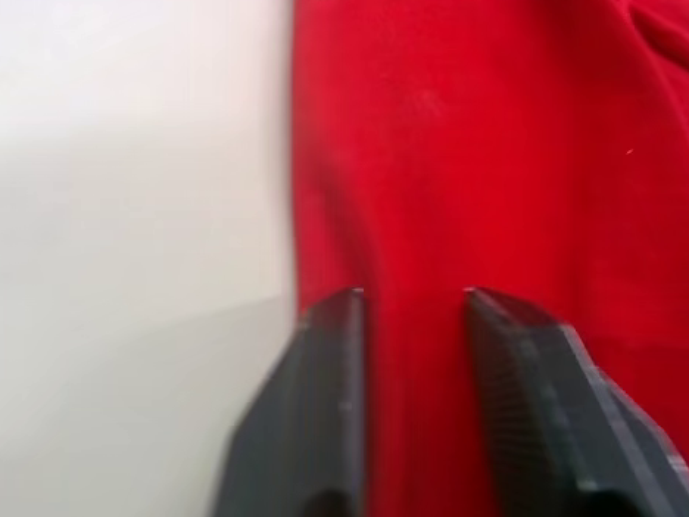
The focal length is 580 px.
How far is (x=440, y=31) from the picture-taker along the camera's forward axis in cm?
14.3

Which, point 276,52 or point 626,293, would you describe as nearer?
point 626,293

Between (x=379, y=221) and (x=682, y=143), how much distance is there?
68mm

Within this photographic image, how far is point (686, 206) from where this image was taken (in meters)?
0.111

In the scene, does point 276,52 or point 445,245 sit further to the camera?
point 276,52

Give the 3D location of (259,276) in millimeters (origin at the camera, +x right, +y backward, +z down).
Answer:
(-17, -116, 4)

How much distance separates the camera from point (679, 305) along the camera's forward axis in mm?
99

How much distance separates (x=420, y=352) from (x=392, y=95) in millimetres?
61

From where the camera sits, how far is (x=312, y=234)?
0.107m

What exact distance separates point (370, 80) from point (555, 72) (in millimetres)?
47

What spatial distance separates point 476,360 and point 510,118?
66mm

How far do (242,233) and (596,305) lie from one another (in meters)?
0.070

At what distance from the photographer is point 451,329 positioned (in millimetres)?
96

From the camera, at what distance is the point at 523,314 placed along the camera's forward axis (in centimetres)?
7.8

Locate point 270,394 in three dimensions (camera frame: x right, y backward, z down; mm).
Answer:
(-9, -68, 16)

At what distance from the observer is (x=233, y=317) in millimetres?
110

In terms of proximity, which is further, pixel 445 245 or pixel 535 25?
pixel 535 25

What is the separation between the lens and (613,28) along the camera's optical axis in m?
0.140

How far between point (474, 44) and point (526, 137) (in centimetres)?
3.1

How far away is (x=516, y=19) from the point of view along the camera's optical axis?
0.149 meters

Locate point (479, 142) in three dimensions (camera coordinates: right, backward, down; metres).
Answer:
(0.028, -0.122, -0.025)
